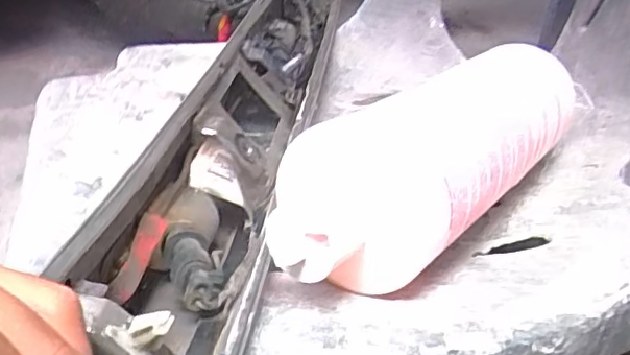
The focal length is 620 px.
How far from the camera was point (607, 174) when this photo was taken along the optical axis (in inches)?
14.67

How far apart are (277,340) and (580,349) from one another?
12.6 centimetres

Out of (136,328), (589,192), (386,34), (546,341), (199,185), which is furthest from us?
(386,34)

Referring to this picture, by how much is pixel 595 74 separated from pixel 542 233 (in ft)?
0.455

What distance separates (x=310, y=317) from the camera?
0.256m

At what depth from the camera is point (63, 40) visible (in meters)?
1.672

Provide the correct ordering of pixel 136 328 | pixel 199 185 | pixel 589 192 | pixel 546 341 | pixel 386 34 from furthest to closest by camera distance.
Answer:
1. pixel 386 34
2. pixel 589 192
3. pixel 199 185
4. pixel 546 341
5. pixel 136 328

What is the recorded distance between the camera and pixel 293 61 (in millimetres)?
397

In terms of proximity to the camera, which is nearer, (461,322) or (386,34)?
(461,322)

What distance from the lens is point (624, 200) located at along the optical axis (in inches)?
13.73

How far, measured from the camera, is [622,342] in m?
0.267

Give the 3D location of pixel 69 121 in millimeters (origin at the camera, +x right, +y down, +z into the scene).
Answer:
(-160, -36, 407)

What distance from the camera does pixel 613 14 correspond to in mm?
403

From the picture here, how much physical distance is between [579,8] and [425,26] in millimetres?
129

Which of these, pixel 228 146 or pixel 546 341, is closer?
pixel 546 341

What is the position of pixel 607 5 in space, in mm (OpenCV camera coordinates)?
(191, -112, 407)

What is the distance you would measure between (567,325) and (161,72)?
34.5 cm

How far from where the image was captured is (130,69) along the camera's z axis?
474 mm

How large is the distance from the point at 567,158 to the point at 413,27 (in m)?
0.183

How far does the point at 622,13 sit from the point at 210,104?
0.878 ft

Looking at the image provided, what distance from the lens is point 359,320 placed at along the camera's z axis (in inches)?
9.97

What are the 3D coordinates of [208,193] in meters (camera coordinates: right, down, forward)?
(-0.048, 0.007, 0.283)
